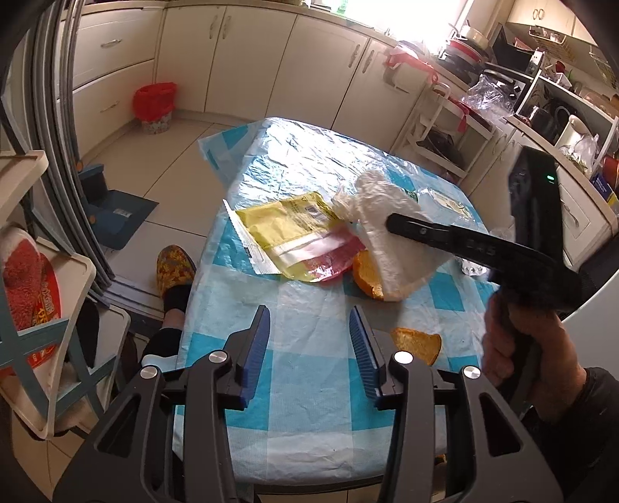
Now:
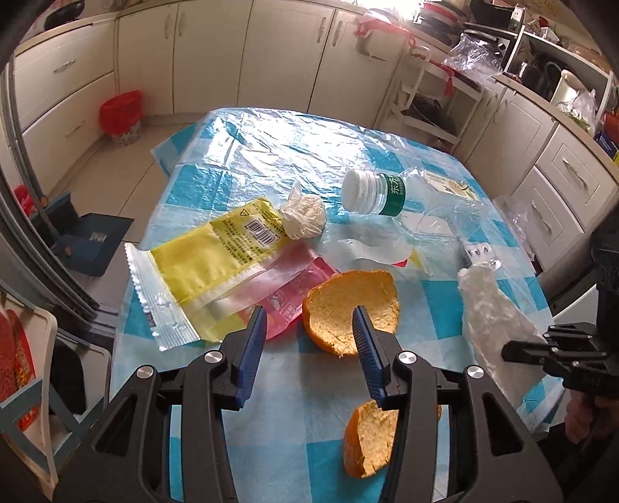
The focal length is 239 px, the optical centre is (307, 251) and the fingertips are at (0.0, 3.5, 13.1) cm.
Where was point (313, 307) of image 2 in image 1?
[362, 260]
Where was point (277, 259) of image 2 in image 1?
[329, 233]
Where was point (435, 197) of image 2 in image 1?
[439, 209]
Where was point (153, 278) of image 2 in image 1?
[242, 229]
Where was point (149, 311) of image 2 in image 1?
[246, 246]
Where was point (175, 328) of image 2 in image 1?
[263, 263]
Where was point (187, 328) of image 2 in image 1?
[271, 264]
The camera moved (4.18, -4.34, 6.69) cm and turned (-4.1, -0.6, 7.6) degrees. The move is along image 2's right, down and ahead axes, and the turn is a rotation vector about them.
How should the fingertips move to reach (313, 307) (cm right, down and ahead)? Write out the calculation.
Match in image 1: (362, 260)
Lens distortion: small
Without the rotation = (362, 260) rotated by (4.1, 0.6, -7.6) degrees = (364, 235)
Parallax in y = 235 - 307 = -72 px
Pixels from centre = 235 - 251 = -16 px
Depth = (focal length * move down - pixels from centre * move ahead) / parallax = (239 * (-4.34) - (-16) * 6.69) / (-72) = (-1037.26 - (-107.04)) / (-72) = -930.22 / (-72) = 12.9 cm
Right of the camera = (x - centre x) * depth / focal length = (313 - 307) * 12.9 / 239 = 0.3 cm
Down from the camera = (y - centre y) * depth / focal length = (307 - 251) * 12.9 / 239 = 3.0 cm
From the fingertips = (right, down, depth) - fingertips = (0.3, 3.0, 12.9) - (0.0, 3.5, 13.1) = (0.3, -0.5, -0.2) cm
Between the fingers? yes
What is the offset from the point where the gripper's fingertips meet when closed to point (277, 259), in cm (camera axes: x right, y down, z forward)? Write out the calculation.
Match in image 1: (329, 233)
Lens distortion: small
Without the rotation = (329, 233) rotated by (4.1, 0.6, -7.6) degrees = (328, 213)
Parallax in x = 328 - 277 = 51 px
Pixels from centre = 328 - 307 = 21 px
Depth = (focal length * move right - pixels from centre * move ahead) / parallax = (239 * 4.18 - 21 * 6.69) / 51 = (999.02 - 140.49) / 51 = 858.53 / 51 = 16.8 cm
Right of the camera = (x - centre x) * depth / focal length = (277 - 307) * 16.8 / 239 = -2.1 cm
Down from the camera = (y - centre y) * depth / focal length = (259 - 251) * 16.8 / 239 = 0.6 cm
From the fingertips = (right, down, depth) - fingertips = (-2.1, 0.6, 16.8) - (0.0, 3.5, 13.1) = (-2.1, -2.9, 3.7) cm
Between the fingers? no
